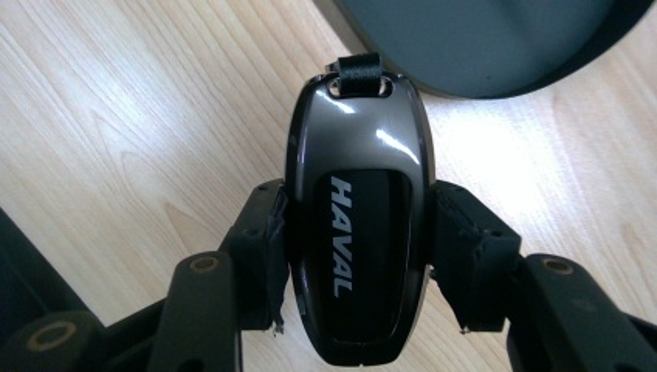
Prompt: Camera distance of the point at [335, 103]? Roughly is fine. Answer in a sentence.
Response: The distance between the camera and the point at [335, 103] comes out to 0.08 m.

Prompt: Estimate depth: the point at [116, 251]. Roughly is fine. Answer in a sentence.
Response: The distance between the lens and the point at [116, 251] is 0.23 m.

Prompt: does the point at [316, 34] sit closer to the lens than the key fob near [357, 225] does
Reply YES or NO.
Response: NO

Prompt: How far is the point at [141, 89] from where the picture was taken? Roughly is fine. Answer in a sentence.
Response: Seen from the camera, the point at [141, 89] lies at a depth of 0.21 m.

